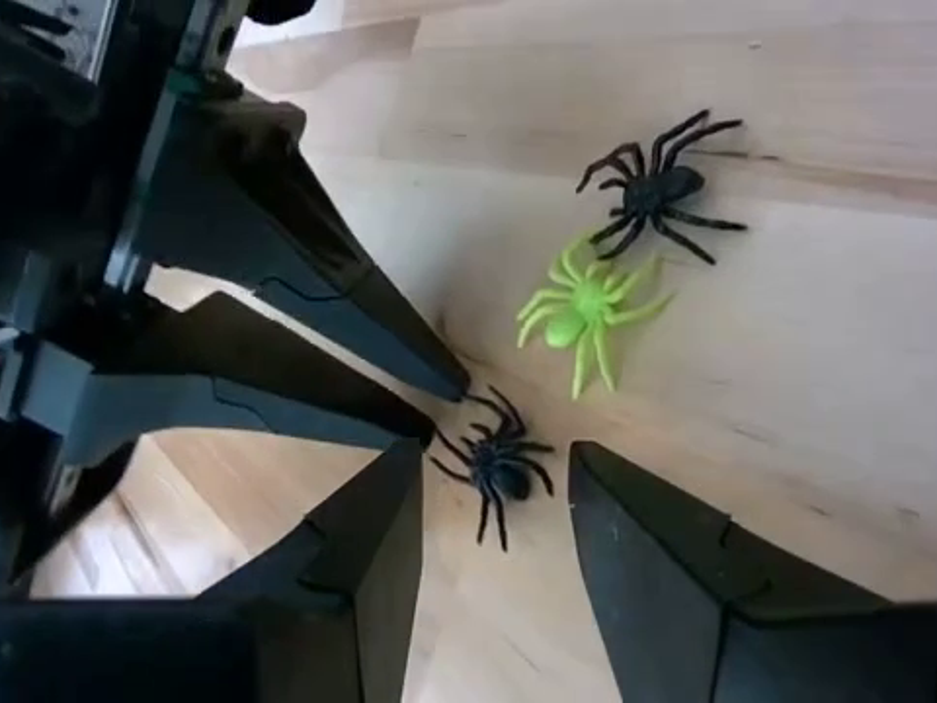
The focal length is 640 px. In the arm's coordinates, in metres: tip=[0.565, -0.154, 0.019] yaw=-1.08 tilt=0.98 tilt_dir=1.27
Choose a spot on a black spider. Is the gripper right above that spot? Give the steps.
Black spider: at (496, 465)
Going straight down, the gripper lands at: (566, 474)
Offset right in the image ~ -0.018 m
Offset up in the image ~ 0.003 m
Image right, in the arm's axes = (cos(yaw), sin(yaw)) = (cos(-1.08), sin(-1.08)) = (0.471, -0.882)
Image up, in the arm's axes = (-sin(yaw), cos(yaw)) = (0.882, 0.471)
Move = offset right * image right + offset up * image up = -0.018 * (0.471, -0.882) + 0.003 * (0.882, 0.471) = (-0.006, 0.017) m
New position = tip + move = (0.565, -0.154) + (-0.006, 0.017) = (0.559, -0.137) m
Distance to move = sqrt((-0.006)**2 + 0.017**2) = 0.018 m
Lined up (within 0.02 m)? 0.018 < 0.02, so yes
